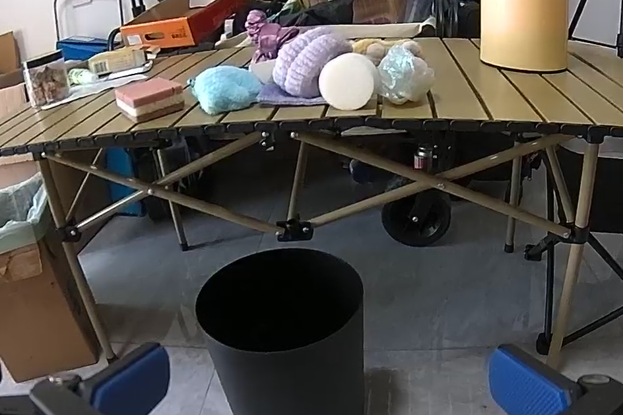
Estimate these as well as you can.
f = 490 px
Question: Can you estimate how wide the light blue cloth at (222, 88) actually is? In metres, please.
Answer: About 0.084 metres

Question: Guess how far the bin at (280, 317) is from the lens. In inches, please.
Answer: About 30.0 inches

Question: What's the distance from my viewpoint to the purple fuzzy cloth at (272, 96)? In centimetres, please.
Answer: About 57.3 centimetres

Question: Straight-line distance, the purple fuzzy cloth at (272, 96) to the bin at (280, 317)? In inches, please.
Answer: About 13.9 inches

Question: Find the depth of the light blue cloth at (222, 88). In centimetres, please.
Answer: About 55.9 centimetres

